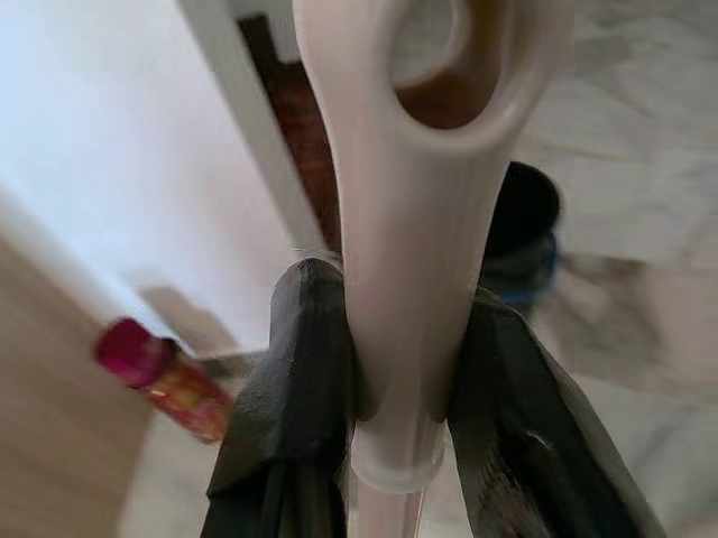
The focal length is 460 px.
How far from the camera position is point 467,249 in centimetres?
6.6

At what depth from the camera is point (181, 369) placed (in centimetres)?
80.6

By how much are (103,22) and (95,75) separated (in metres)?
0.068

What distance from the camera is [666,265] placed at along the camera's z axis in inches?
37.23

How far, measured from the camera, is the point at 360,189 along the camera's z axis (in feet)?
0.198

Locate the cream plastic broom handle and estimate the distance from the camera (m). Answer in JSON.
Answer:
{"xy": [415, 224], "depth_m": 0.059}

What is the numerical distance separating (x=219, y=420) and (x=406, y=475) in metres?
0.876

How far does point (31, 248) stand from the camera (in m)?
0.785

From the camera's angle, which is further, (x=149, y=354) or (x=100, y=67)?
(x=149, y=354)

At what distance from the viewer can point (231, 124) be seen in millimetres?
604

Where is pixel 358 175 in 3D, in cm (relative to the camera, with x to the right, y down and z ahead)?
(0.0, -1.2, 5.9)

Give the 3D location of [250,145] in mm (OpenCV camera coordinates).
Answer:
(-157, -171, 641)

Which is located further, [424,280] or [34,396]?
[34,396]

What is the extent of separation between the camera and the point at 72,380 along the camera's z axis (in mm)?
827

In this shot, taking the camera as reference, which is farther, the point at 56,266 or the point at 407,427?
the point at 56,266

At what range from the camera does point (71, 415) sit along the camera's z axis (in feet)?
2.663

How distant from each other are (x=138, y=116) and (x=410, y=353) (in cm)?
63.7

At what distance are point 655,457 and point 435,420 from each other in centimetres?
89.4
